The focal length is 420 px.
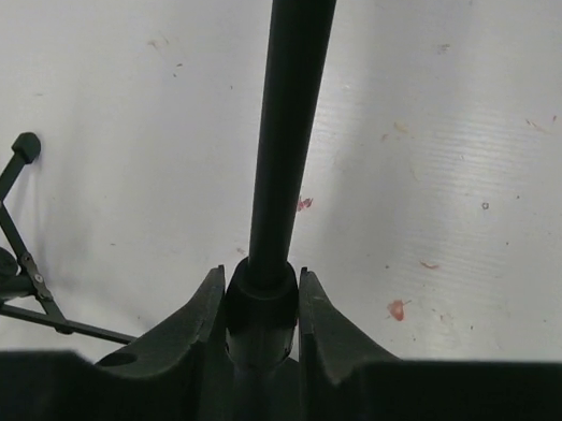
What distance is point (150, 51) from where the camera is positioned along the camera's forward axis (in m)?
0.304

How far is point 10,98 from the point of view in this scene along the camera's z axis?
31.2 centimetres

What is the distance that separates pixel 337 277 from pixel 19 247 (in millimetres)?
207

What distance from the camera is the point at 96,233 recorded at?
29.4 centimetres

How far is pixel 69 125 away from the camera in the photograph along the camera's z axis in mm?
305

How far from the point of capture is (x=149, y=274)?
28.6 cm

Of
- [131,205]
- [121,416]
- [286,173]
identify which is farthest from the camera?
[131,205]

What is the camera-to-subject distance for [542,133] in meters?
0.268

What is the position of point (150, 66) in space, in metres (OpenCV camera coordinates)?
(-0.092, -0.102, 0.303)

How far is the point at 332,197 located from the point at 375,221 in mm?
32

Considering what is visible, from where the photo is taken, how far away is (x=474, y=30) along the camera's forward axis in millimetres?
280

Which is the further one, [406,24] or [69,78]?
[69,78]

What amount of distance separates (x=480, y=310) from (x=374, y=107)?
0.148 meters

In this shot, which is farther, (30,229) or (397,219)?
(30,229)

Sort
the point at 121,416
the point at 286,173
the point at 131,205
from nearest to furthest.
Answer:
the point at 121,416 → the point at 286,173 → the point at 131,205

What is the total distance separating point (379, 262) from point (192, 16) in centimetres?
21.5

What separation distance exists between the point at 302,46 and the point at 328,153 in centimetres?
20.3

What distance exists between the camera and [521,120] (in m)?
0.270

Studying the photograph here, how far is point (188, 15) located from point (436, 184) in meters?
0.208

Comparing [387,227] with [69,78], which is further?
[69,78]

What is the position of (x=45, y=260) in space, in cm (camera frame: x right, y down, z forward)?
(-16.6, 3.5, 29.6)

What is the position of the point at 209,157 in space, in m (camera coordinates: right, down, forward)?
(-0.049, -0.036, 0.291)

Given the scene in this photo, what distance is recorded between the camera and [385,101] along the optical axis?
281 millimetres
